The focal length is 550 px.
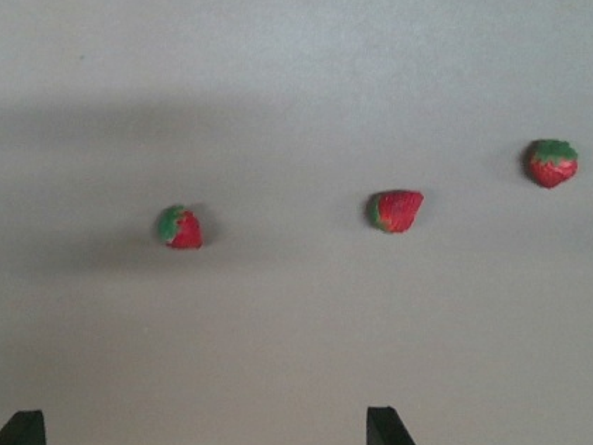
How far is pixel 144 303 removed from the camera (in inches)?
16.98

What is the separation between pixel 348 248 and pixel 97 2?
259mm

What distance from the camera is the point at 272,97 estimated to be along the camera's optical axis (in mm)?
396

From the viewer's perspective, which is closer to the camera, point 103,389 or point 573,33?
point 573,33

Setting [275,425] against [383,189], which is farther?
[275,425]

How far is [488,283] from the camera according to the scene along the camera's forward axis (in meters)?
0.453

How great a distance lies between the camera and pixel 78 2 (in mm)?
365

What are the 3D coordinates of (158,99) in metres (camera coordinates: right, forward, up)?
(-0.101, 0.388, 0.090)

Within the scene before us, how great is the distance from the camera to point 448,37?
1.304 ft

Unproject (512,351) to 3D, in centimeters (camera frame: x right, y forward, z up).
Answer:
(17.8, 47.2, -10.7)

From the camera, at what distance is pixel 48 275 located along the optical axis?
0.417m

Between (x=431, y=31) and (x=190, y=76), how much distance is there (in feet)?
0.571

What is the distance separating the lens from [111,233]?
41.3cm

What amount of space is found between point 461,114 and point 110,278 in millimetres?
296

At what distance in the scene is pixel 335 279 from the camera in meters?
0.440

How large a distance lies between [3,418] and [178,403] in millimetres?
154

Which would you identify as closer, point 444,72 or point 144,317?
point 444,72

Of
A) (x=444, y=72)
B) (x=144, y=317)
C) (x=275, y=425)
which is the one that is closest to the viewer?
(x=444, y=72)

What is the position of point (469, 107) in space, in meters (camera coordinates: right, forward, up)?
(0.126, 0.413, 0.084)

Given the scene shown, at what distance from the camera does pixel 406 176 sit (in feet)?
1.389

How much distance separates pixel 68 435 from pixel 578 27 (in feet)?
1.697

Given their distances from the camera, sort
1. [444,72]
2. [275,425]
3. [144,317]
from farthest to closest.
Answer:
1. [275,425]
2. [144,317]
3. [444,72]

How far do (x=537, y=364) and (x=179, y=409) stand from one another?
1.000 ft
